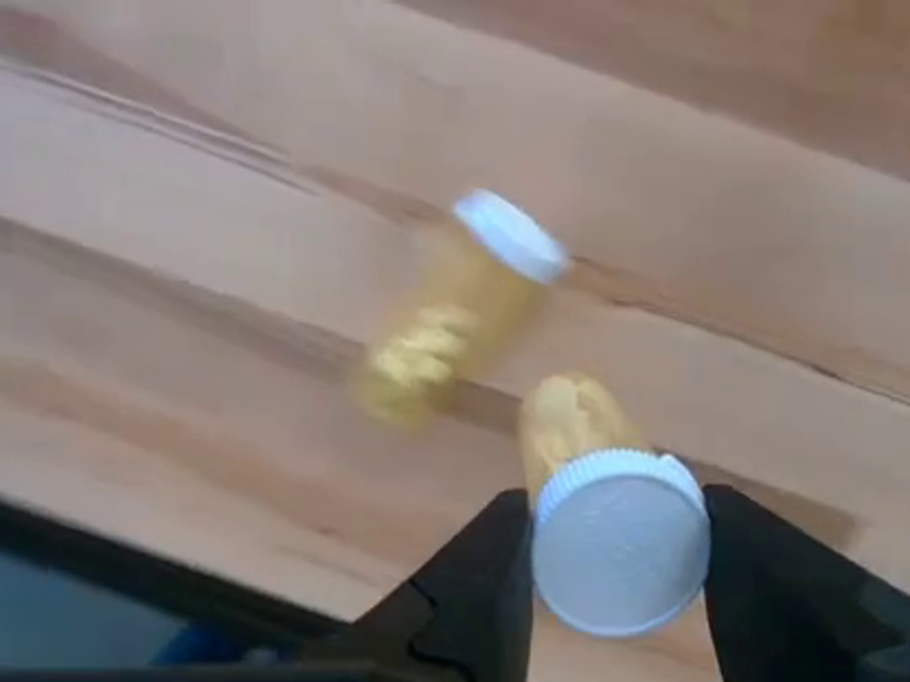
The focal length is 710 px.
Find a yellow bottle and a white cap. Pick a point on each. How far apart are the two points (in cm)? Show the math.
Yellow bottle: at (503, 253), depth ≈ 17.0 cm
White cap: at (619, 503), depth ≈ 10.1 cm
Gap across the image ≈ 5.4 cm
Depth gap = 17.0 - 10.1 = 6.9 cm
Total distance = sqrt(gap across the image^2 + depth gap^2) = sqrt(5.4^2 + 6.9^2) = 8.8 cm
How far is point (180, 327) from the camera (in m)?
0.212
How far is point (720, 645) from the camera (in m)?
0.089
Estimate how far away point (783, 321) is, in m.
0.192
